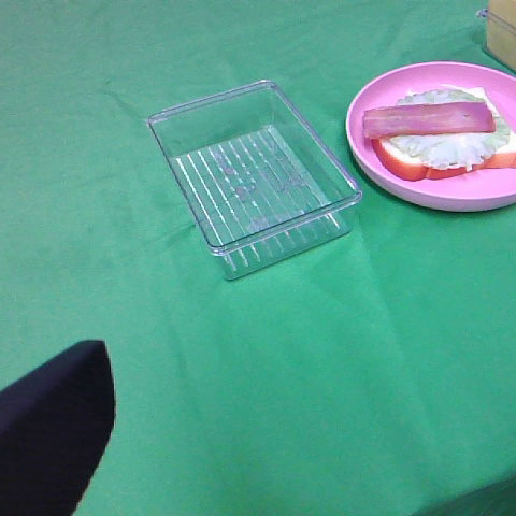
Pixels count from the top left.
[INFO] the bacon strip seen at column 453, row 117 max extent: 127 mm
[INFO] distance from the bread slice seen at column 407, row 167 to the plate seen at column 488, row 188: 77 mm
